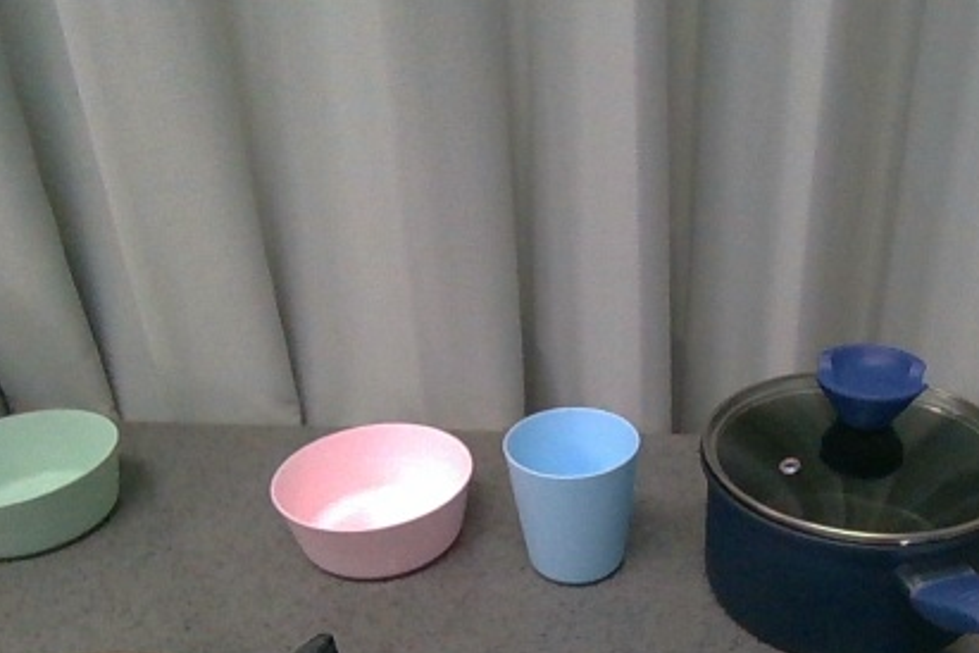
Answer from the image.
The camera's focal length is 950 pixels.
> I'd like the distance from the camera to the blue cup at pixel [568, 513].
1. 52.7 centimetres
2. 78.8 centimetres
1
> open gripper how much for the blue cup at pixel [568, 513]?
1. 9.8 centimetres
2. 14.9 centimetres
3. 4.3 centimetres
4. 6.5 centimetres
4
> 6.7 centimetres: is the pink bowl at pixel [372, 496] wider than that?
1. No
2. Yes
2
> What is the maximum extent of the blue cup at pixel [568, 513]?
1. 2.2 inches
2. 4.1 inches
2
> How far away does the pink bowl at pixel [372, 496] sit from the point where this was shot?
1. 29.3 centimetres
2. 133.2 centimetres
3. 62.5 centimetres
3
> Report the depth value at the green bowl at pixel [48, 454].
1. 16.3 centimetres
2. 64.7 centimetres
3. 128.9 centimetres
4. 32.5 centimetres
2
